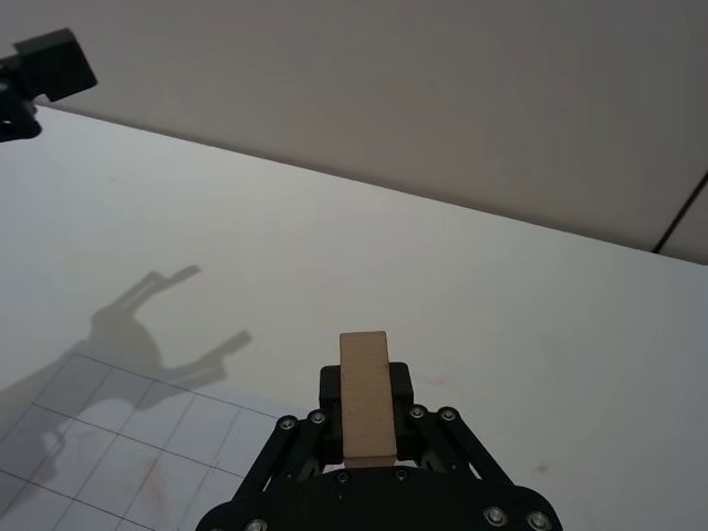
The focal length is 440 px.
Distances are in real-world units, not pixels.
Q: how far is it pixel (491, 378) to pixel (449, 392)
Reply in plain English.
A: As the crow flies, pixel (491, 378) to pixel (449, 392) is 31 mm.
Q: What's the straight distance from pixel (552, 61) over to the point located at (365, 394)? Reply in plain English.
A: The straight-line distance between pixel (552, 61) and the point located at (365, 394) is 269 mm.
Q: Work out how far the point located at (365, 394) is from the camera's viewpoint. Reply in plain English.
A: The point located at (365, 394) sits 150 mm from the camera.
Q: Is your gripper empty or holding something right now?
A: It is holding something between its fingers.
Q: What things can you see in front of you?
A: I see my black gripper with a tan block, a white surface with a grid and a shadow on it, a pale wall, and part of another black device.
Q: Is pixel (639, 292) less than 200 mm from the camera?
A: no
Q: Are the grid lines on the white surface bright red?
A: No, they're dark.
